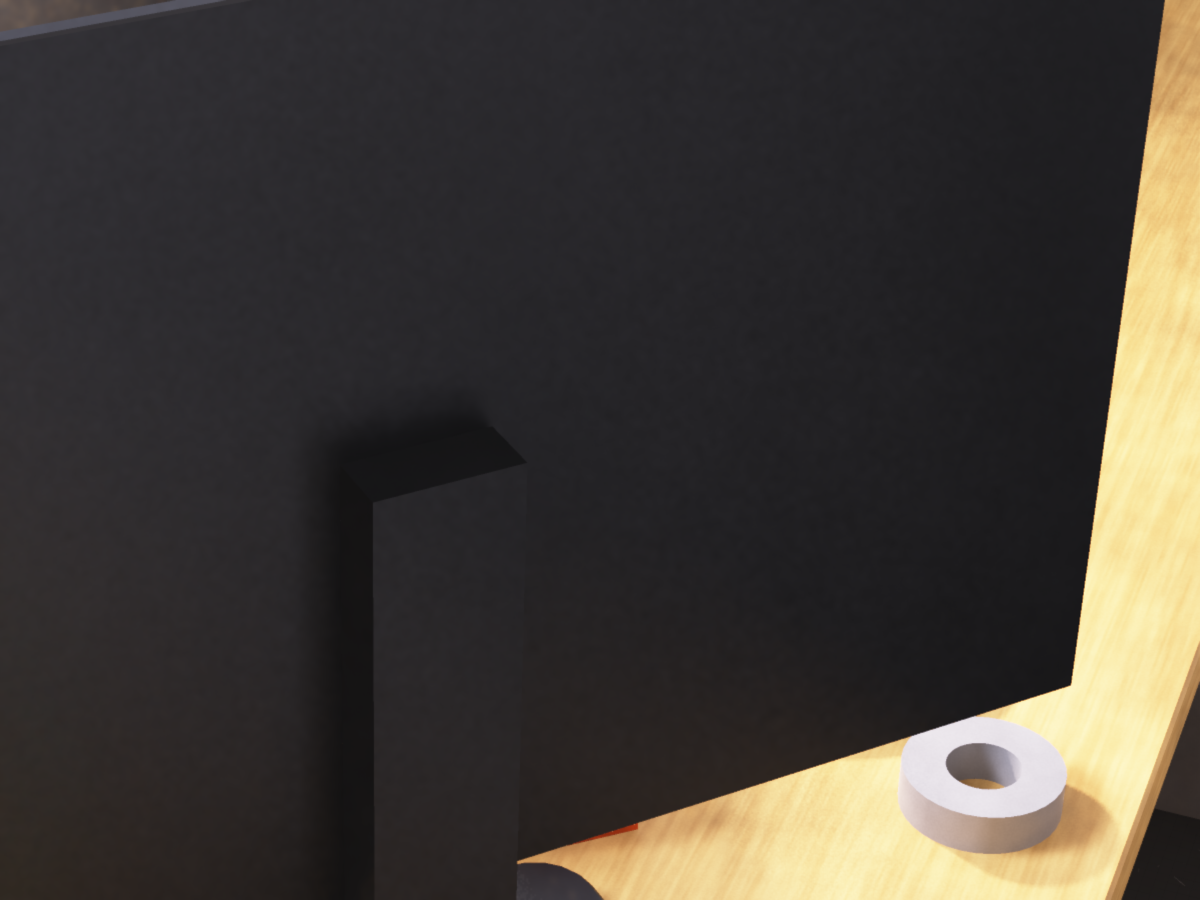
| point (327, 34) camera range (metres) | 0.95 |
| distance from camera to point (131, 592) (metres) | 1.02 |
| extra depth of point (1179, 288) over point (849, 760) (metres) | 0.37 |
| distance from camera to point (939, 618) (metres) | 1.21 |
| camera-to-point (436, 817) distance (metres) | 1.09 |
